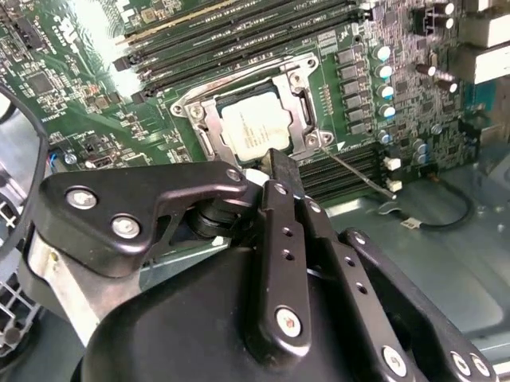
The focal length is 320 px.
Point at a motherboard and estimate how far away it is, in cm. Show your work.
Location: (131, 83)
Edges: (23, 100), (468, 100)
Apparent size = 468 - 23 = 445 px
Actual size ~ 30.6 cm
Distance from the camera = focal length * actual size / apparent size = 320 * 30.6 / 445 = 22.0 cm
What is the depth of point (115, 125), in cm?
21.8
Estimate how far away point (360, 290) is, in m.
0.08
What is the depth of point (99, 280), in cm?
6.9
